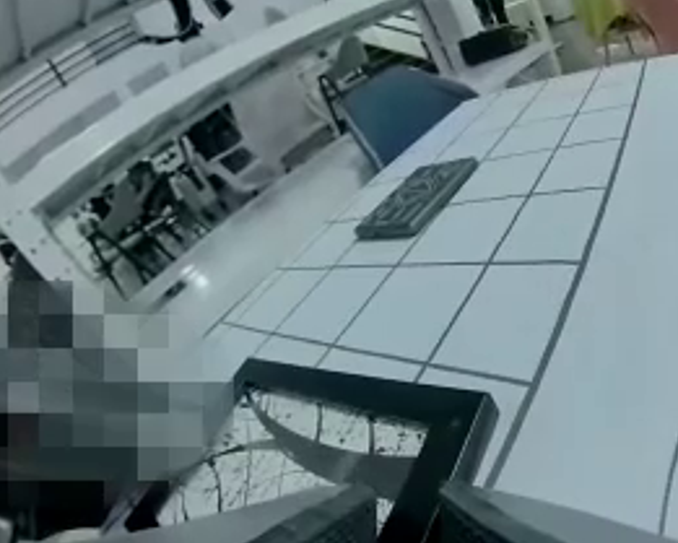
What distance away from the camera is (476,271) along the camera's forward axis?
0.205 m

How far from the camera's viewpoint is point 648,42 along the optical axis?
266.0 centimetres

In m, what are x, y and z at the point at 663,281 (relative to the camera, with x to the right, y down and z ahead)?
(0.133, 0.002, 0.129)

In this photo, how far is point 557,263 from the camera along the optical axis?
173 millimetres

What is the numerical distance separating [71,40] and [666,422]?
5.079ft

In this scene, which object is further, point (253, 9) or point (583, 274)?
point (253, 9)

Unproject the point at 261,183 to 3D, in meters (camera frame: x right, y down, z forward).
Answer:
(-0.396, -0.445, 1.978)

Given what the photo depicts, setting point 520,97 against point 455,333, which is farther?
point 520,97

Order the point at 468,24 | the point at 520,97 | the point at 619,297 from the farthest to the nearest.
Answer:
the point at 468,24 → the point at 520,97 → the point at 619,297

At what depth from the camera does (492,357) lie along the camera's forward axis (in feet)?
0.501

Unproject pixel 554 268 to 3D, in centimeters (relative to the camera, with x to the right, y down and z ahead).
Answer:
(10.4, -0.2, 17.2)

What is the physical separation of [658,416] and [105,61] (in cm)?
812.2

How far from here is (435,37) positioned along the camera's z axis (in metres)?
1.919

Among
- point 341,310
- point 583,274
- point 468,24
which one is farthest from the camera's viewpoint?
point 468,24

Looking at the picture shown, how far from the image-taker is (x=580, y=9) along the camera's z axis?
7.896ft

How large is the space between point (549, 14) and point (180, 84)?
539.0 centimetres

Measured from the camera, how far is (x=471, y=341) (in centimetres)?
16.7

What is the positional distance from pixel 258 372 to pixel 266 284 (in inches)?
5.99

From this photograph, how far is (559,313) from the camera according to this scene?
0.491ft

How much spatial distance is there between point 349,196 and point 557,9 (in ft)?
16.838

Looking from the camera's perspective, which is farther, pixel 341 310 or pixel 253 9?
pixel 253 9

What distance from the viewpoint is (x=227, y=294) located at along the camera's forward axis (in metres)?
0.819

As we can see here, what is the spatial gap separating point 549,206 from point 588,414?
14.4 cm
